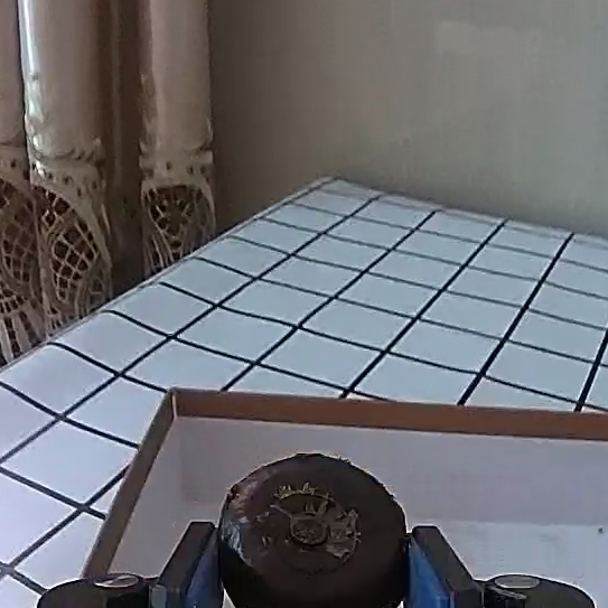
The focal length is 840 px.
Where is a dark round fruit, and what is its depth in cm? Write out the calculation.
Location: (312, 539)
Edges: (218, 552), (403, 552)
Size in the image = 403 - 218 = 185 px
Actual size ≈ 3.0 cm
Distance = focal length * actual size / size in the image = 840 * 3.0 / 185 = 13.6 cm
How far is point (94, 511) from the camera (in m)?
0.287
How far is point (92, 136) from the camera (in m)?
0.580
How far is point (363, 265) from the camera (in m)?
0.491
